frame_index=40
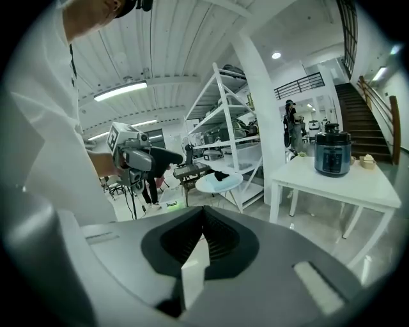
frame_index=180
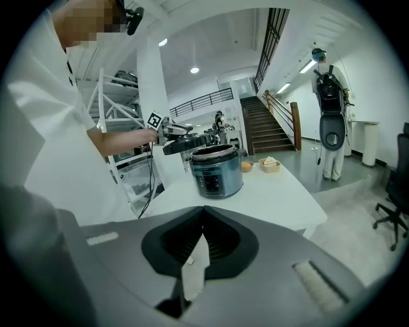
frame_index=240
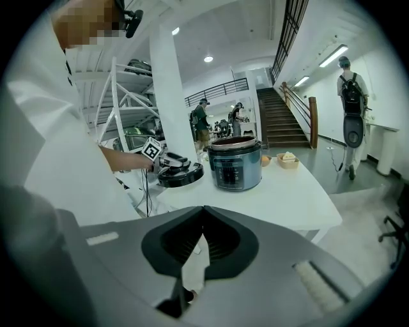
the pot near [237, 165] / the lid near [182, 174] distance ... 0.23 m
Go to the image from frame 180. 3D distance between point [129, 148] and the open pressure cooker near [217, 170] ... 0.42 m
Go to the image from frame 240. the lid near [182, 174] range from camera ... 0.42 m
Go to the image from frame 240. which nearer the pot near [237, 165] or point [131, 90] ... the pot near [237, 165]
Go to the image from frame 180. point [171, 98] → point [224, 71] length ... 4.21 m
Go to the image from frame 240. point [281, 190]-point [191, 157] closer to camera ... point [281, 190]
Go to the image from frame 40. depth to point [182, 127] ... 5.27 m
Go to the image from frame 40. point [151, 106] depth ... 3.17 m
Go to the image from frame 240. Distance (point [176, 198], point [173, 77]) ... 1.25 m
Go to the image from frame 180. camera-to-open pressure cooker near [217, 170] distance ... 0.36 m
